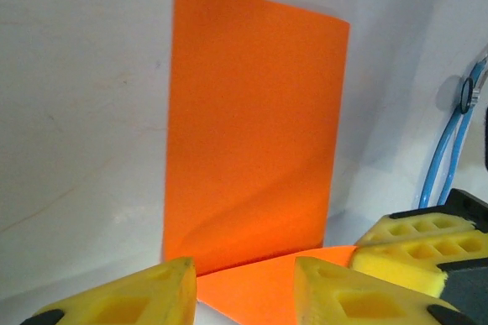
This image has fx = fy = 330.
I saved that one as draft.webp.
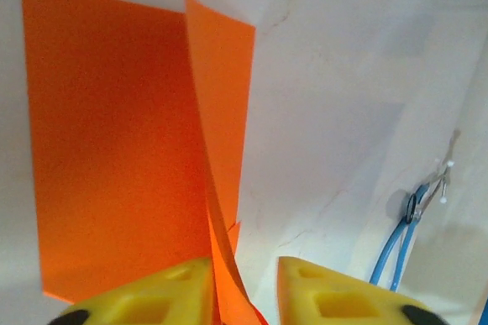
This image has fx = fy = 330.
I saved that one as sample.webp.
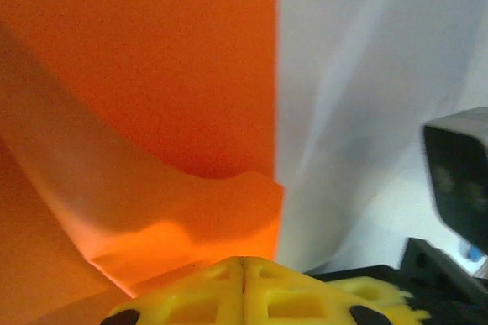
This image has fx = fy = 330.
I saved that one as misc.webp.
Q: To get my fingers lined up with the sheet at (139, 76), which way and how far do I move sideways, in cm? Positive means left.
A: +2.3
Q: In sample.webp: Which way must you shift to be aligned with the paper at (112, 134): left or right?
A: left
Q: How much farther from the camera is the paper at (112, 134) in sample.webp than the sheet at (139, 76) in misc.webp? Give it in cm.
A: 4.6
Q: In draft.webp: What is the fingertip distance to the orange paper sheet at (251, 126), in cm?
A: 6.0
